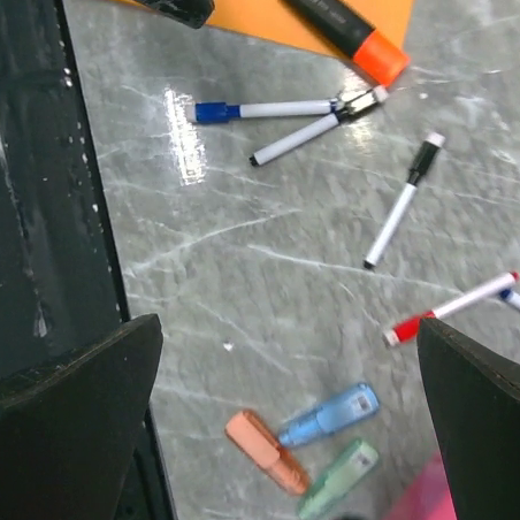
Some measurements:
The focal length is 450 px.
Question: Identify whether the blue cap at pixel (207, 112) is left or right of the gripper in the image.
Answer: Left for the blue cap at pixel (207, 112).

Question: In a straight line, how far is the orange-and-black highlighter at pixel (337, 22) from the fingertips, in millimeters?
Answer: 259 mm, roughly.

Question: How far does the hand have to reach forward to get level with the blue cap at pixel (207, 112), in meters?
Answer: Close to 0.220 m.

